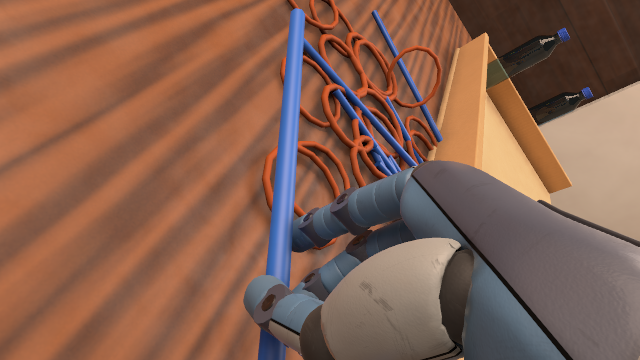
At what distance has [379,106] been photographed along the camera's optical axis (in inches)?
27.49

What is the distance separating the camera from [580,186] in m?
2.00

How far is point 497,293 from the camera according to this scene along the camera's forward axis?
0.07 metres

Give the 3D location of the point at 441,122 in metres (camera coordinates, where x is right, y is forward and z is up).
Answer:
(0.257, 0.858, 0.121)

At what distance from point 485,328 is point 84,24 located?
378 millimetres

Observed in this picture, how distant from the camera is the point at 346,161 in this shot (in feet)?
1.81

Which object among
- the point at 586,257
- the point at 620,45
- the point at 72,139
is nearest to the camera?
the point at 586,257

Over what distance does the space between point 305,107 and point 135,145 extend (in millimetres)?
249

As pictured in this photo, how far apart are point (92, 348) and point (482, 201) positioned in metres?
0.26

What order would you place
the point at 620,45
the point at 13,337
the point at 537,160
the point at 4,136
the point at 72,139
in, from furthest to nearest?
1. the point at 620,45
2. the point at 537,160
3. the point at 72,139
4. the point at 4,136
5. the point at 13,337

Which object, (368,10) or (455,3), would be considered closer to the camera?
(368,10)

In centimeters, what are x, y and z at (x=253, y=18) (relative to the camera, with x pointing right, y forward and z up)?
(-8.5, 51.8, 20.6)

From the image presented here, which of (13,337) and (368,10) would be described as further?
(368,10)

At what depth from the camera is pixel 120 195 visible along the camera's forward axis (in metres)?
0.30

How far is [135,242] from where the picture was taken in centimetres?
29.5

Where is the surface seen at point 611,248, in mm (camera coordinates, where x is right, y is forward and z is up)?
(45, 63, -11)

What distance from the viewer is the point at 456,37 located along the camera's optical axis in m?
1.37

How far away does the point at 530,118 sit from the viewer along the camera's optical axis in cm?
129.5

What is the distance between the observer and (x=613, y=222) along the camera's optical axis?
80.71 inches

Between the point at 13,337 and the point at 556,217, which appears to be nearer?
the point at 556,217

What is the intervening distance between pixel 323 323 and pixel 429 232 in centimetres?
3.3

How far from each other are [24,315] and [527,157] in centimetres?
143.8

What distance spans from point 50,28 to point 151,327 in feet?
0.78
